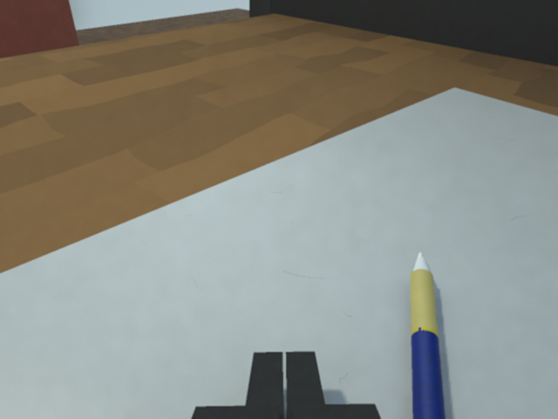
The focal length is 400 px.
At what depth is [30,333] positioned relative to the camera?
15.1 cm

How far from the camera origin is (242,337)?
154 millimetres

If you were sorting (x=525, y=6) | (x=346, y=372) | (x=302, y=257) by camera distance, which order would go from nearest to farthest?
1. (x=346, y=372)
2. (x=302, y=257)
3. (x=525, y=6)

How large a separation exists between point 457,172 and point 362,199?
0.08m

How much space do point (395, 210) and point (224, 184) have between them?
10.3 cm

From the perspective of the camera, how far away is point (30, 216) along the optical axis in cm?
21.2

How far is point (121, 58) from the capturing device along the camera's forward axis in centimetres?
46.2

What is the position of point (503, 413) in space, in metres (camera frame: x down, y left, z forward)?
(0.068, -0.075, 0.133)

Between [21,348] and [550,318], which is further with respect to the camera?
[550,318]

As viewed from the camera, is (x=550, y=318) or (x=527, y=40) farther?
(x=527, y=40)

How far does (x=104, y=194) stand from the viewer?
23.1cm

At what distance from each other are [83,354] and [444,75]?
1.506 ft

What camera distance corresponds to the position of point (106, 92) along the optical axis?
370 mm

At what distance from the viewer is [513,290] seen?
0.591 ft

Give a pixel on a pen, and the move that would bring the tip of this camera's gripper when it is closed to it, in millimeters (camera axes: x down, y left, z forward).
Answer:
(425, 346), offset (-7, -50, 11)

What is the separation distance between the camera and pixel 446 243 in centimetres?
20.6

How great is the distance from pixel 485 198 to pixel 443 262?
0.245 feet

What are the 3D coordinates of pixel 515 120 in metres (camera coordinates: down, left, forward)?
(-0.079, -0.210, 0.352)
